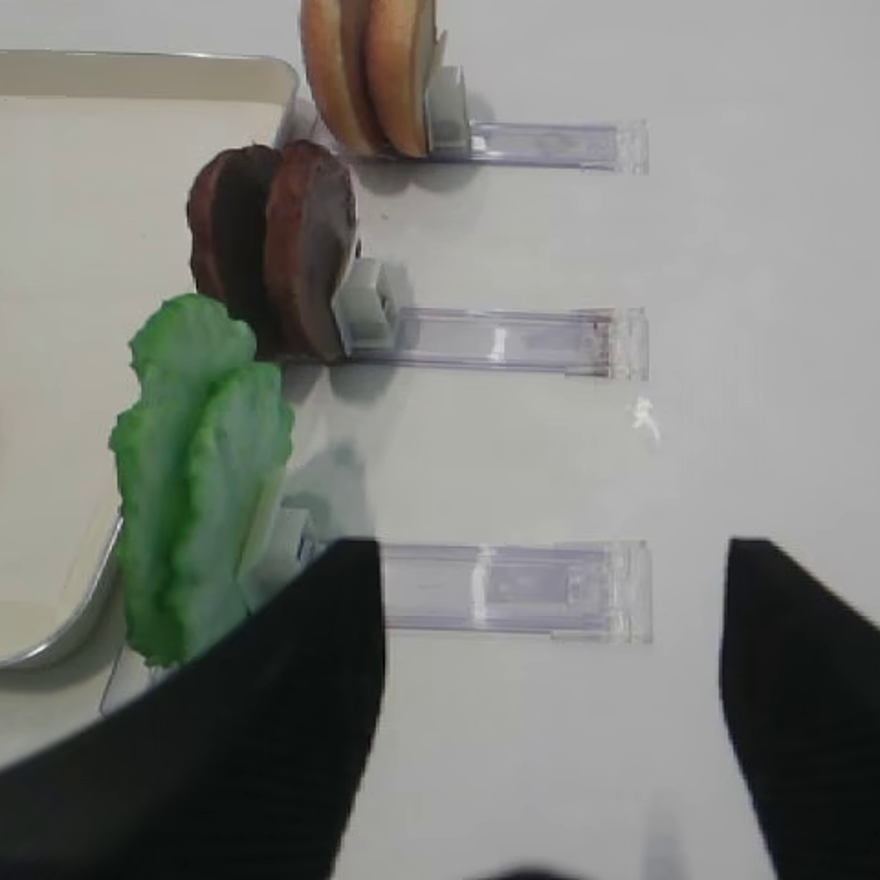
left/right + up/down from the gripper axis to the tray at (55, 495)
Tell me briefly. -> Move 20 centimeters left and 10 centimeters down.
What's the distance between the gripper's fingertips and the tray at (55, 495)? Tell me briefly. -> The fingertips are 32 centimeters from the tray at (55, 495).
